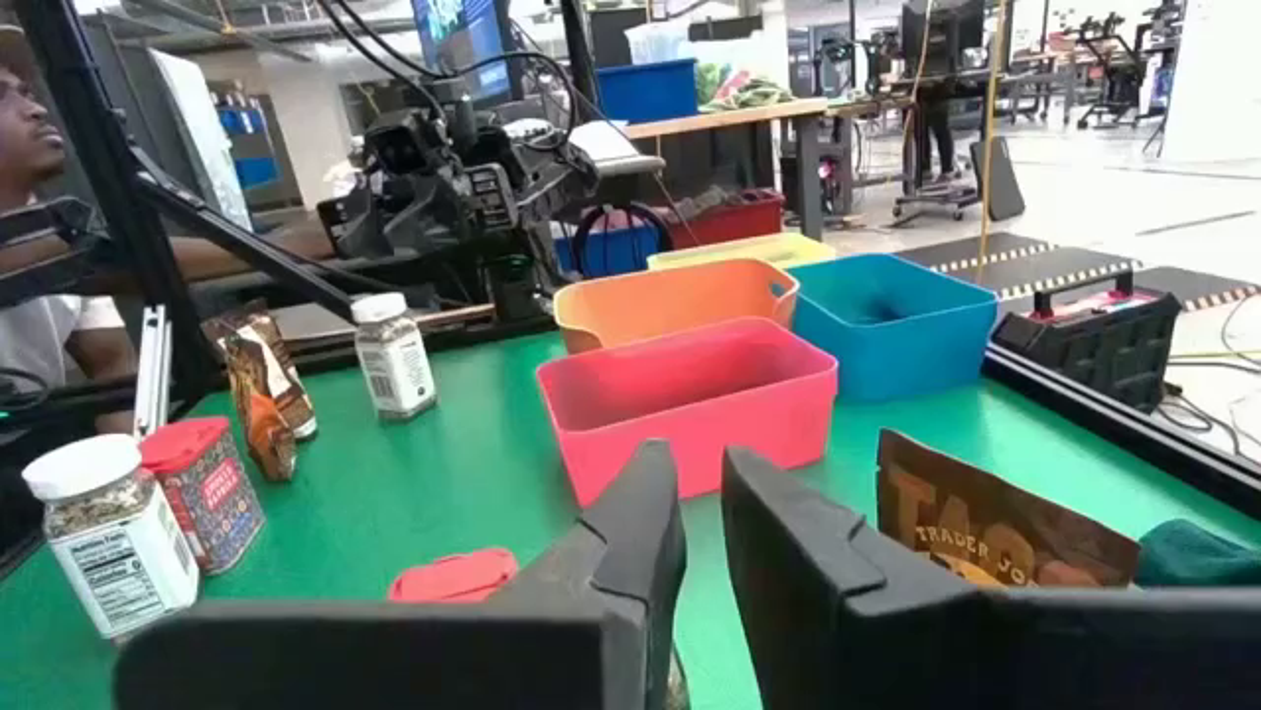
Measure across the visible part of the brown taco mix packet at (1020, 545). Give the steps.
Physical span ~ 7.2 cm
Opposite edges: (877, 479), (1106, 585)
Span in pixels = sqrt((1106 - 877)**2 + (585 - 479)**2) = 252 px
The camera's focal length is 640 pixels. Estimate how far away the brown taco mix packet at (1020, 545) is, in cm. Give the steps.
Depth = focal length * physical span / span in pixels = 640 * 7.2 / 252 = 18.3 cm
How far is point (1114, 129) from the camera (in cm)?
508.8
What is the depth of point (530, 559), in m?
0.368
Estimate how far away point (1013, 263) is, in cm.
348.3
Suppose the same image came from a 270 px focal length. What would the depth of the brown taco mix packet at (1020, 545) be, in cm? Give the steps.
Depth = focal length * physical span / span in pixels = 270 * 7.2 / 252 = 7.7 cm
